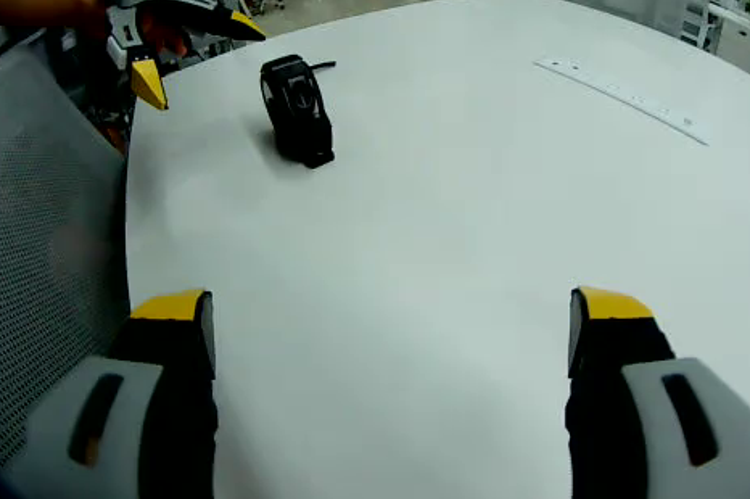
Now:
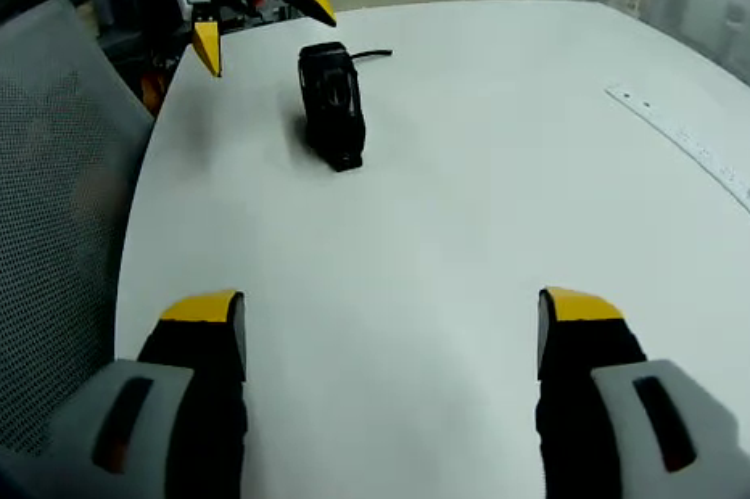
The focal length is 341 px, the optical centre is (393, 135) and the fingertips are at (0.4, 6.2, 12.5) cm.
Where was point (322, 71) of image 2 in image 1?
[287, 80]
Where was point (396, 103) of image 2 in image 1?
[351, 105]
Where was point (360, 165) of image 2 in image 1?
[333, 159]
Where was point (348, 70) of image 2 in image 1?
[309, 76]
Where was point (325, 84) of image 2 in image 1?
[291, 91]
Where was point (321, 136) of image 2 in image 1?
[291, 141]
